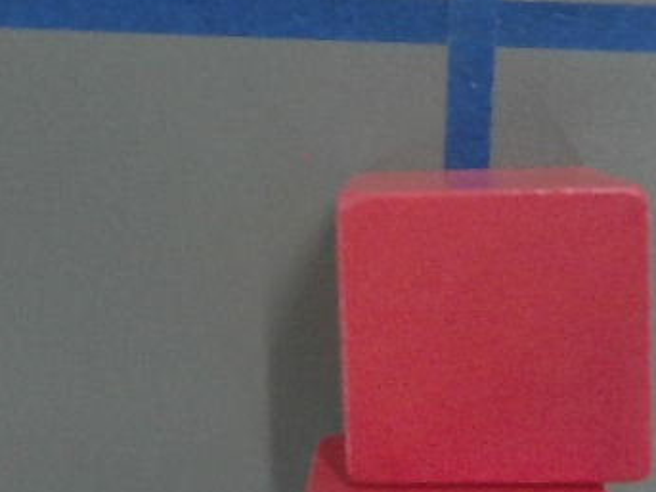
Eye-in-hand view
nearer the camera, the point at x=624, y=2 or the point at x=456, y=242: the point at x=456, y=242
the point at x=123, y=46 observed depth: 193 millimeters
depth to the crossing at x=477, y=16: 184 millimeters
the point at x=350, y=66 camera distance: 189 millimeters
